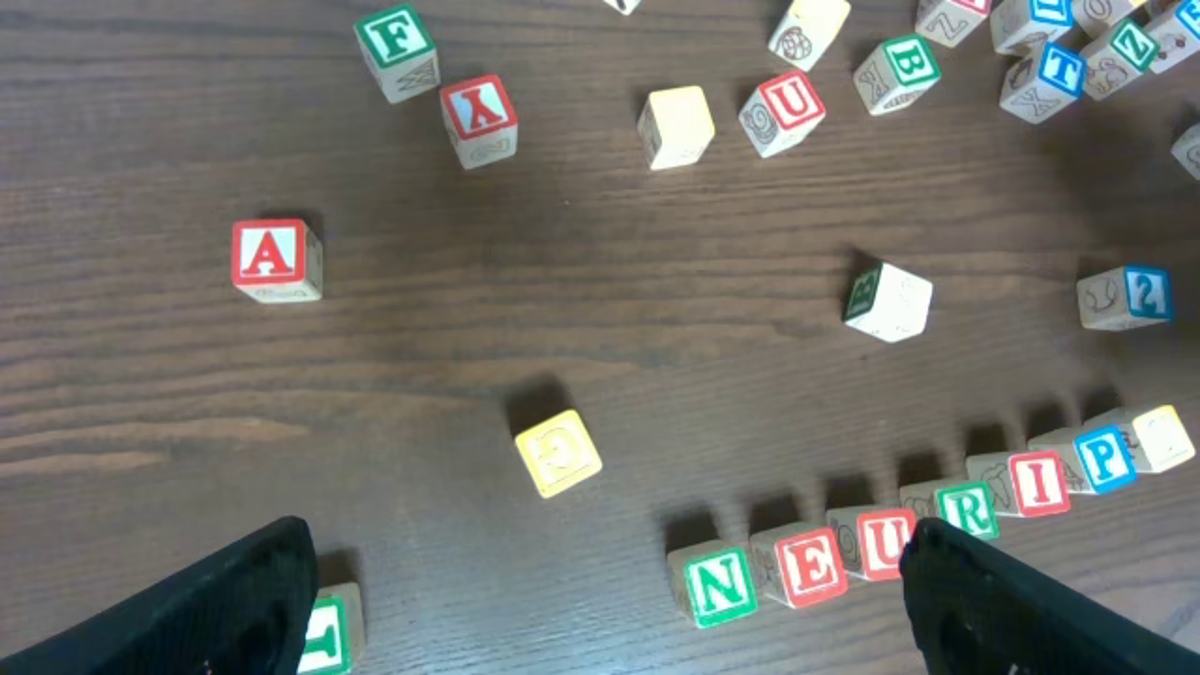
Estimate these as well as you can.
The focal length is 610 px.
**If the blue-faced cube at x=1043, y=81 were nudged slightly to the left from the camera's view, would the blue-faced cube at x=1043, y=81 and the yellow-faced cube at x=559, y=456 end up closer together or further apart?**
Closer together.

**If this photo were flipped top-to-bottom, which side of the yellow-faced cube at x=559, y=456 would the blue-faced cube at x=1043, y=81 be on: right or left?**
Right.

